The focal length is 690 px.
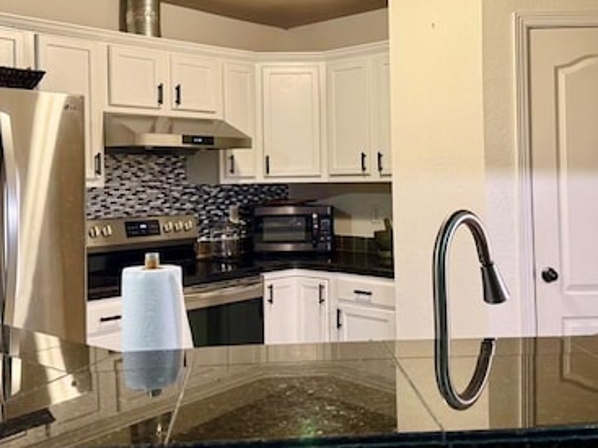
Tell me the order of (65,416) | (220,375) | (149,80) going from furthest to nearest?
(149,80) > (220,375) > (65,416)

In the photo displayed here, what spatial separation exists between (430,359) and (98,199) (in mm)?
3069

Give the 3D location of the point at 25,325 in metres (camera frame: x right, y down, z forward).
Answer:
(-1.04, 0.38, 2.71)

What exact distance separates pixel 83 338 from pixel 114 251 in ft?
2.87

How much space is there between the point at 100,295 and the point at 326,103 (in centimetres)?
174

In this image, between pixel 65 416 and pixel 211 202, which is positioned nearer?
pixel 65 416

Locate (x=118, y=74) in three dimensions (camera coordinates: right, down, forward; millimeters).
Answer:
(-916, -761, 3489)

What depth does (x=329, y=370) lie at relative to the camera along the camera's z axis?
100 centimetres

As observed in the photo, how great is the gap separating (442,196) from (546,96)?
65 cm

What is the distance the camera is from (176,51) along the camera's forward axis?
3.75 meters

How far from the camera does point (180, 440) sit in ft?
2.44

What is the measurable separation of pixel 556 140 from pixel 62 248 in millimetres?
2146

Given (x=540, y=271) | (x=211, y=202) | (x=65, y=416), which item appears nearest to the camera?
(x=65, y=416)

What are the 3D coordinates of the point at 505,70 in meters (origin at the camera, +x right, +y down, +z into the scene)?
(0.92, -0.68, 3.02)

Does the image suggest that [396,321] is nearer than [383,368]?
No

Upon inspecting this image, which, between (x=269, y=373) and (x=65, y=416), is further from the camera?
(x=269, y=373)

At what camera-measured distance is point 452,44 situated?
3.12 m

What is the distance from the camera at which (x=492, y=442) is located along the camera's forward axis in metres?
0.74

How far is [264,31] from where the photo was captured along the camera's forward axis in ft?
15.3

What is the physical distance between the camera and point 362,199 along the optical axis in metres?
4.44

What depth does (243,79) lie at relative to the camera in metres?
4.07

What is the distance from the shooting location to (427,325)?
11.1 ft

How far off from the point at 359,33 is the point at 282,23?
57 centimetres
